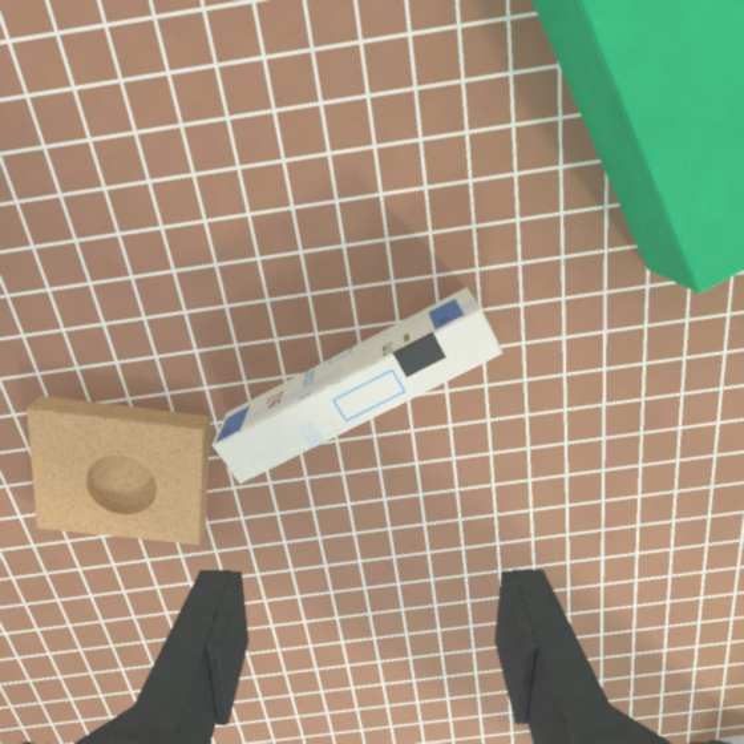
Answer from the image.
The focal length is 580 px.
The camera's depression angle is 68°.
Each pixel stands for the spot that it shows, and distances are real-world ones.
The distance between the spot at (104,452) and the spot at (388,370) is 0.12 meters.
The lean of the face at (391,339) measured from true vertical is 0°.
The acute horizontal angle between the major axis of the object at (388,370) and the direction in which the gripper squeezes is 29°.
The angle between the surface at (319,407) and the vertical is 90°.
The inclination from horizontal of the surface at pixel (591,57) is 90°.
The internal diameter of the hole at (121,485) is 0.03 meters.
